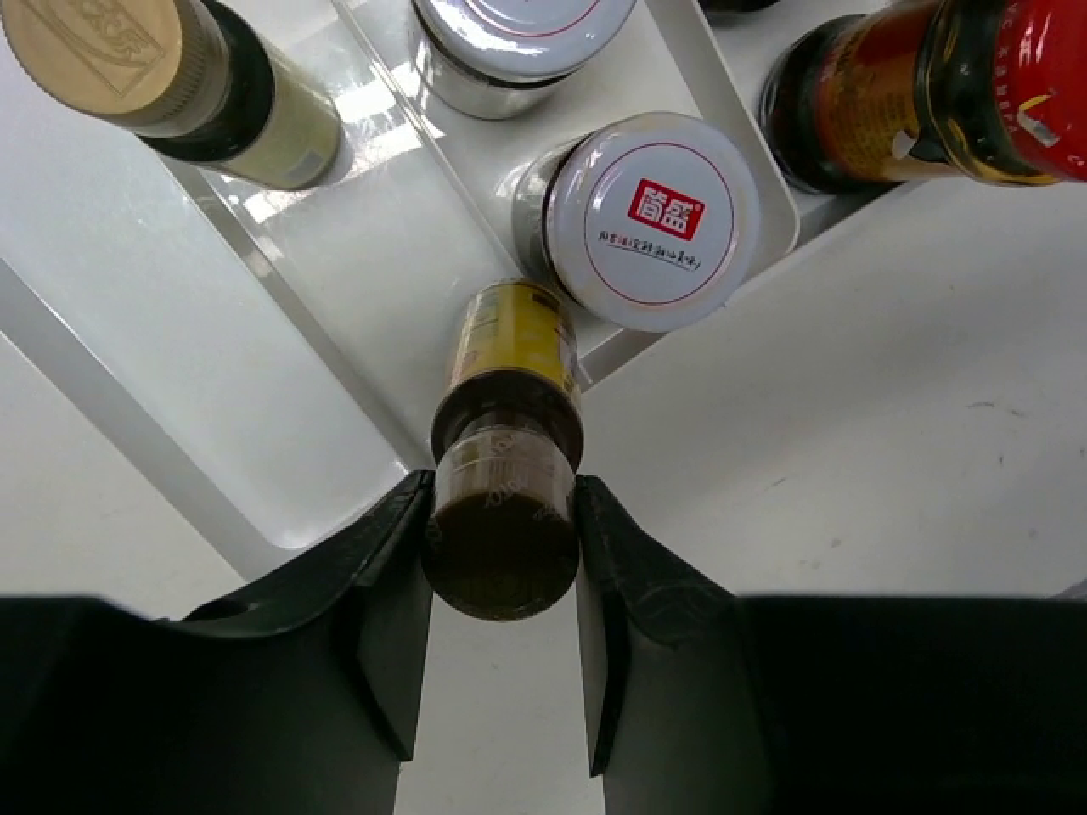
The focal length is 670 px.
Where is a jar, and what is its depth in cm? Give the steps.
Pixel: (639, 219)
Opposite edges: (597, 130), (683, 324)
Size in pixels = √((683 - 597)² + (324 - 130)²) = 212 px
Actual size ≈ 6.0 cm
Depth = focal length × actual size / size in pixels = 670 × 6.0 / 212 = 19.0 cm
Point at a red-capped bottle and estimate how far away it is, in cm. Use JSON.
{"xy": [919, 89], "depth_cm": 18.7}
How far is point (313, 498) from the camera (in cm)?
29.6
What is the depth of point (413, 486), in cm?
13.2
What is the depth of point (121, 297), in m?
0.259
